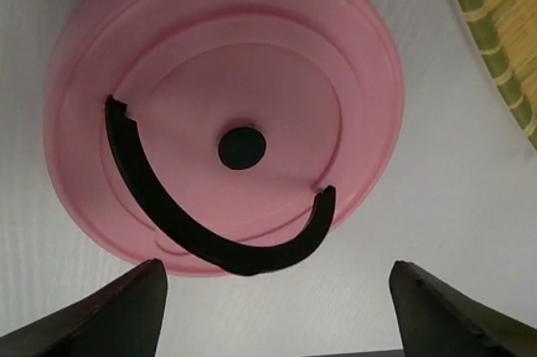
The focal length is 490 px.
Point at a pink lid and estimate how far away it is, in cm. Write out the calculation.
Pixel: (237, 50)
Edges: (50, 169), (386, 29)
Span in the image = √((386 - 50)² + (169 - 29)²) = 364 px
Actual span ≈ 11.4 cm
Distance from the camera = focal length · actual span / span in the image = 490 · 11.4 / 364 = 15.3 cm
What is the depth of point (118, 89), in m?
0.137
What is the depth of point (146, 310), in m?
0.131
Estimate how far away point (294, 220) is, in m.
0.195
